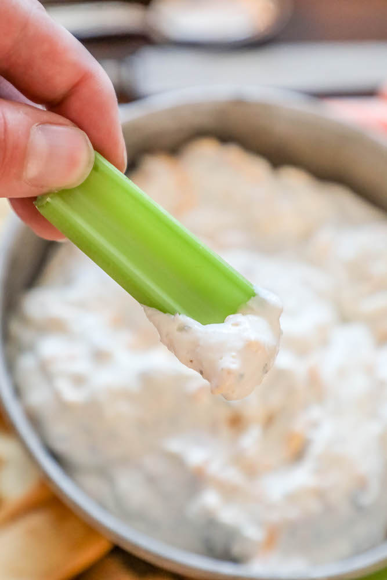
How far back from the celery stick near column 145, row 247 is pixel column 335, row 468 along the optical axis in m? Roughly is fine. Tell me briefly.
About 0.05 meters.
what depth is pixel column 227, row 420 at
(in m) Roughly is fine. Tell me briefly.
Maybe 0.28 meters.
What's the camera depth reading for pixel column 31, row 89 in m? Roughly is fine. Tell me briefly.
Roughly 0.24 meters from the viewpoint.
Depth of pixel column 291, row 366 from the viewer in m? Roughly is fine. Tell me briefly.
0.29 meters from the camera.
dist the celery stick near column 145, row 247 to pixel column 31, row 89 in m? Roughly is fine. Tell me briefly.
roughly 0.06 meters
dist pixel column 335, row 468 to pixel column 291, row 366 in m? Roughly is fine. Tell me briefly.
Close to 0.04 meters.
